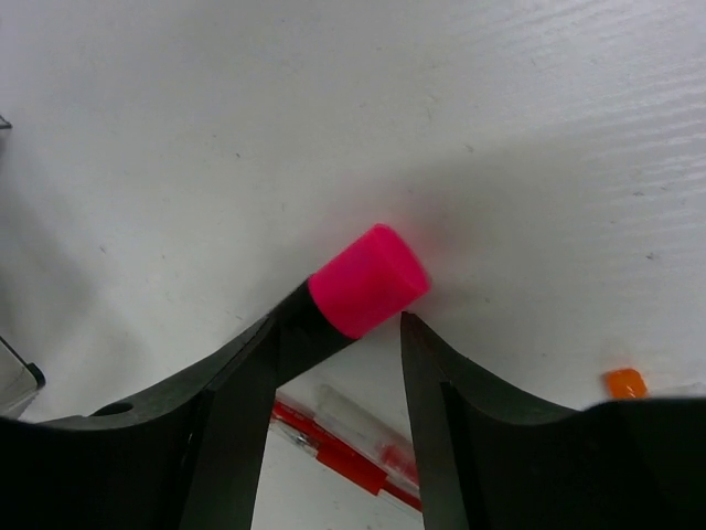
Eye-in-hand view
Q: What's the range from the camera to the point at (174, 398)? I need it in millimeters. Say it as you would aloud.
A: Eighty millimetres.
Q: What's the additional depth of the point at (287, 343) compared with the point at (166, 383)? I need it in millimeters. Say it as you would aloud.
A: Sixty-two millimetres.
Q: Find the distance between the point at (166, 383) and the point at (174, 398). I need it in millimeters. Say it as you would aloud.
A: Eleven millimetres.
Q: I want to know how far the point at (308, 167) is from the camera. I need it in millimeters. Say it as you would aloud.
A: One hundred forty-six millimetres.
